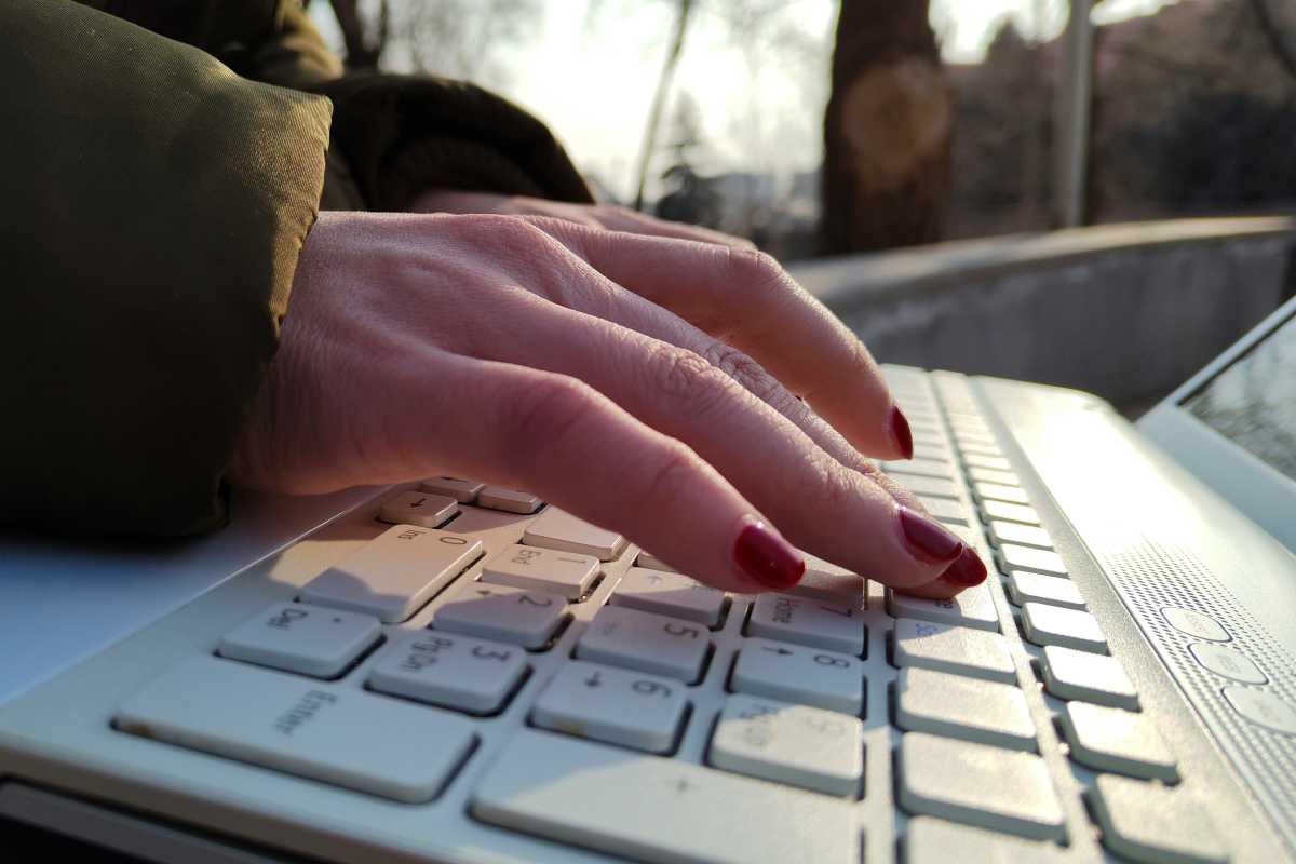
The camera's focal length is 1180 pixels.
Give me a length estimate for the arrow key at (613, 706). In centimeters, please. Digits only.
1.4
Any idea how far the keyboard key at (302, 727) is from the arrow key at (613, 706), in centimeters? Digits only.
2.9
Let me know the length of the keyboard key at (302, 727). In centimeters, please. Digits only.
3.2
